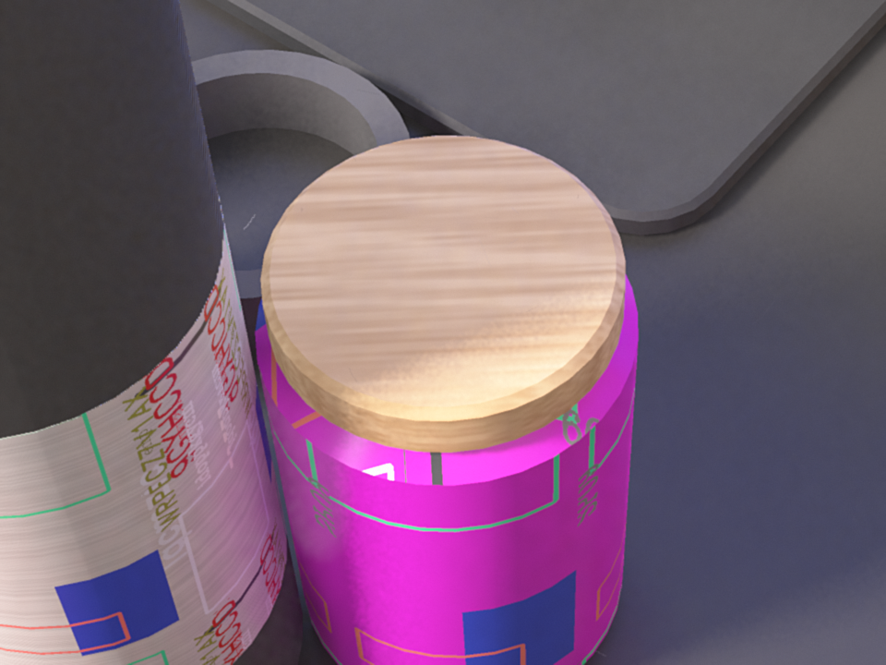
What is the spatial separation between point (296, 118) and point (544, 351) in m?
0.232

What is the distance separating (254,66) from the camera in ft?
1.917

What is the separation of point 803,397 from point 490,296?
167 mm

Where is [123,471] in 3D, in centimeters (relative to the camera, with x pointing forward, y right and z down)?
(36.8, -6.1, 2.6)

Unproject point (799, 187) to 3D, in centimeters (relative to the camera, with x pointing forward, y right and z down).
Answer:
(57.8, 10.6, -4.3)

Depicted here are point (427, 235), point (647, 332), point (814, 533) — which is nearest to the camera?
point (427, 235)

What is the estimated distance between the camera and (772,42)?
60.1 cm

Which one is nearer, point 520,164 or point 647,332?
point 520,164

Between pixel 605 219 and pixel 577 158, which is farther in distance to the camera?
pixel 577 158

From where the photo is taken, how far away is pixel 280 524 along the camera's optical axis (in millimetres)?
452

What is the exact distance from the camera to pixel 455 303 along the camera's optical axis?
0.393 meters

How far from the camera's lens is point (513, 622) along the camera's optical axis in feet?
1.447

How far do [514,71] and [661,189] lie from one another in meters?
0.065

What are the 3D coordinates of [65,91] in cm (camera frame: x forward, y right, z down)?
(29.5, -5.7, -3.6)

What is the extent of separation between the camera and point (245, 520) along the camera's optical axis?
1.374 feet

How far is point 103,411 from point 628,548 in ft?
0.637

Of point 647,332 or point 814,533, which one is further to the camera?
point 647,332

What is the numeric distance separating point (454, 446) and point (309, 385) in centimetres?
3.1

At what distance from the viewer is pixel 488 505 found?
39.8cm

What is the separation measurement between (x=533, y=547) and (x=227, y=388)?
0.078 metres

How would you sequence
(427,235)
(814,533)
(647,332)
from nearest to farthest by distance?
(427,235)
(814,533)
(647,332)

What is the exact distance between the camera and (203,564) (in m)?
0.410

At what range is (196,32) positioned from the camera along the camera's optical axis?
2.061 feet
